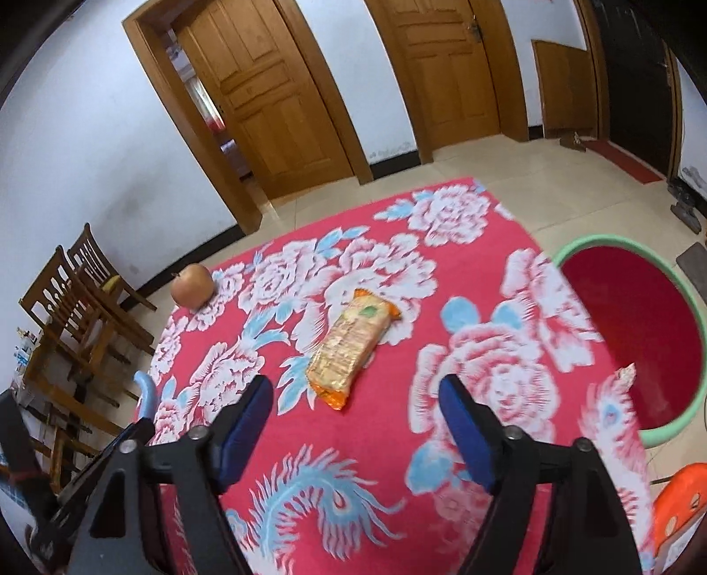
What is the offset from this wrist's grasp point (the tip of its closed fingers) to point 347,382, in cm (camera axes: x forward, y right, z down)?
(7.0, -0.7, 2.0)

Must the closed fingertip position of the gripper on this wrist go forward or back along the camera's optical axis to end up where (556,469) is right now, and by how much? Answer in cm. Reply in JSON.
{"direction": "back", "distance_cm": 7.4}

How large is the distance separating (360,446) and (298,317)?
15.2 centimetres

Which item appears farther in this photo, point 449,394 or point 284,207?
point 284,207

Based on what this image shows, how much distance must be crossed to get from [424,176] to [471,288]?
5.147ft

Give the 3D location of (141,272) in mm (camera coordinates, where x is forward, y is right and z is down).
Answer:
(1786, -1831, -298)

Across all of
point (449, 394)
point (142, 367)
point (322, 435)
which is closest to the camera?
point (449, 394)

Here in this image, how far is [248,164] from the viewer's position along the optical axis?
1.84 m

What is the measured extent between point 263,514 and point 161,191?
201.9 centimetres

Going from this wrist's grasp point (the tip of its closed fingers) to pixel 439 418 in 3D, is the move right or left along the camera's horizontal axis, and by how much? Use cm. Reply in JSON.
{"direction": "right", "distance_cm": 5.8}

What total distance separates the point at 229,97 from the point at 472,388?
2.22 metres

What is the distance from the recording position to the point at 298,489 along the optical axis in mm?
167

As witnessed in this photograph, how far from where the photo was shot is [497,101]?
1484 mm

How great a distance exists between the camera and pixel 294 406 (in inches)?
8.53

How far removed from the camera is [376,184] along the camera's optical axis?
1.65m

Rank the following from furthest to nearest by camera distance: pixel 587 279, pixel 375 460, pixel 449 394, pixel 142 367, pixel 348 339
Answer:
pixel 142 367, pixel 587 279, pixel 348 339, pixel 375 460, pixel 449 394

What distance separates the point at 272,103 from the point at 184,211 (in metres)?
0.98

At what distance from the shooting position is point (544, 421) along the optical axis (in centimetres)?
13.9

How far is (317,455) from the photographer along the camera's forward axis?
18.2 centimetres

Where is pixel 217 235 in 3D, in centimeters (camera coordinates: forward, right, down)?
(176.8, -100.7, -53.2)

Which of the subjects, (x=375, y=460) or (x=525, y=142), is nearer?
(x=375, y=460)

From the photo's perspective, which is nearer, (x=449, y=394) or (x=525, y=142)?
(x=449, y=394)

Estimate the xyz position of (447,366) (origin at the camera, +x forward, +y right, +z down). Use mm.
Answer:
(194, 71, 45)

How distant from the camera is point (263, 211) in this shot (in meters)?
2.02

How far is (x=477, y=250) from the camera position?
25.8 cm

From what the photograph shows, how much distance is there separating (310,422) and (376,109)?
1729mm

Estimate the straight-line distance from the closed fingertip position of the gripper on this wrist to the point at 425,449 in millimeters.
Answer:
82
